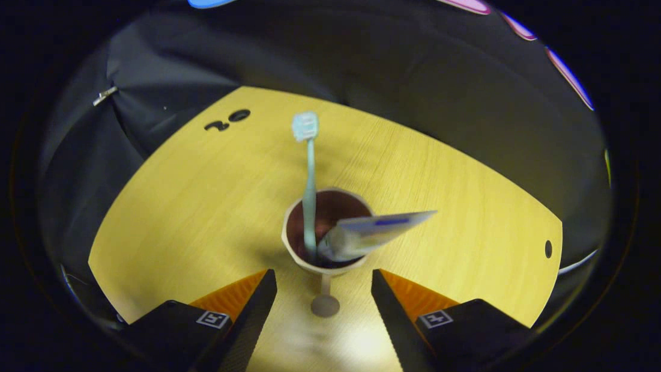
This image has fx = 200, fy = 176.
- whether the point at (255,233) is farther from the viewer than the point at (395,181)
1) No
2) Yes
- 1
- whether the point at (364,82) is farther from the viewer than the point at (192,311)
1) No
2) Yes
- 2
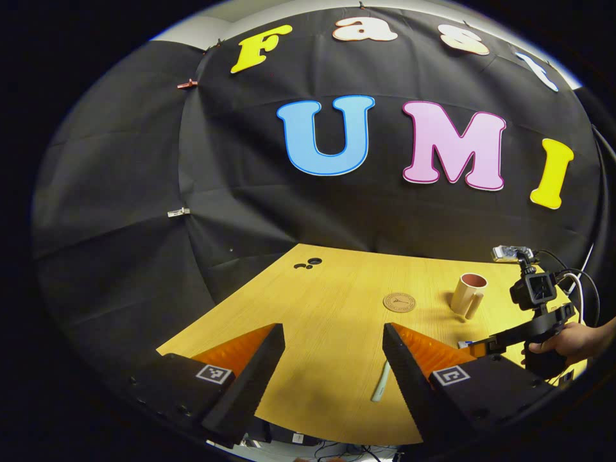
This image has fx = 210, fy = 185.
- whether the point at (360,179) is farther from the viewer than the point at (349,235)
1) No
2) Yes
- 1
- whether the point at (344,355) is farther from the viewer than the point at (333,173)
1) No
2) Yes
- 1
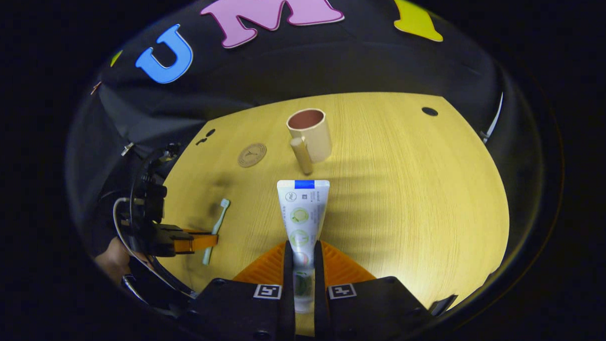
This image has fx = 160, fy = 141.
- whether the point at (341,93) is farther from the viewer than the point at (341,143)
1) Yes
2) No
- 1
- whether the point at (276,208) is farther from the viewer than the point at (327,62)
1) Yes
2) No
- 2
